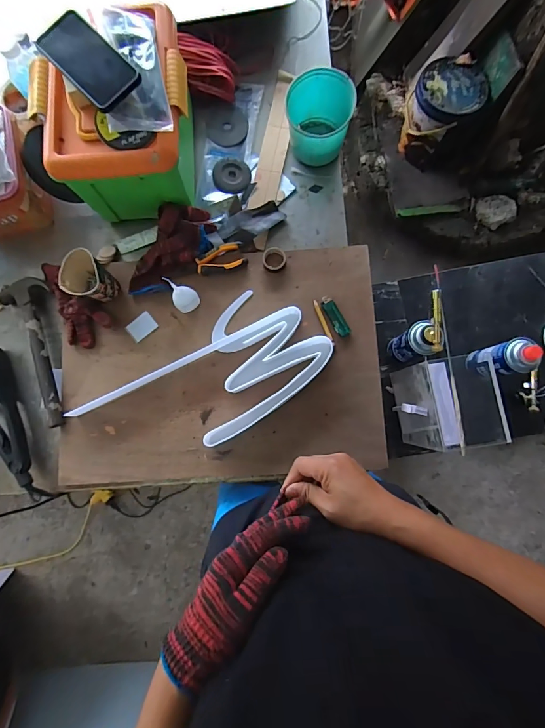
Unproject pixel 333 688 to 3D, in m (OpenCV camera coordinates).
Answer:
(0.041, 0.219, 0.251)

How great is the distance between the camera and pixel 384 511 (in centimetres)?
41.1

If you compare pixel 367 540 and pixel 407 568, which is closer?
pixel 407 568

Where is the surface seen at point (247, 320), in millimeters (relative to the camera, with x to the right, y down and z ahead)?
(-48, -84, 715)

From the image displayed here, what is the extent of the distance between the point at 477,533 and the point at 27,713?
60.00 inches

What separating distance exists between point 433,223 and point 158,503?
4.755ft

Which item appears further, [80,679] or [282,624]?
[80,679]

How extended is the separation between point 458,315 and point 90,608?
1535 millimetres

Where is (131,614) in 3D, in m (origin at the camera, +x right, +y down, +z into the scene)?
(-0.500, 0.887, 1.317)

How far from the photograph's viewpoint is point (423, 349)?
706 mm

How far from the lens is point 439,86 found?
1155 mm

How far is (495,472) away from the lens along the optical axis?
4.545ft

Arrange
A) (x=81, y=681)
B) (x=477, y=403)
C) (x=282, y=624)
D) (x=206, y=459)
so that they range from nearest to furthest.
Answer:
(x=282, y=624) → (x=206, y=459) → (x=477, y=403) → (x=81, y=681)

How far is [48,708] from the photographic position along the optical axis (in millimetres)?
1097

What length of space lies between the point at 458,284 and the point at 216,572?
828 millimetres

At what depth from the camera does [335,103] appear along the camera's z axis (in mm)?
721

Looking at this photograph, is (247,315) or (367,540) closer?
(367,540)

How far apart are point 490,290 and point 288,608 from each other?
2.786ft

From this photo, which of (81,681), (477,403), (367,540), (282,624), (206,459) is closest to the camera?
(282,624)

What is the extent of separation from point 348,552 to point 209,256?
55.5 cm

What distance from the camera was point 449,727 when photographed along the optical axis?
0.206 metres

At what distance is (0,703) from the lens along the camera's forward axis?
3.365 ft

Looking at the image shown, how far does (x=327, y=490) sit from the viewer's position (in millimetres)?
446
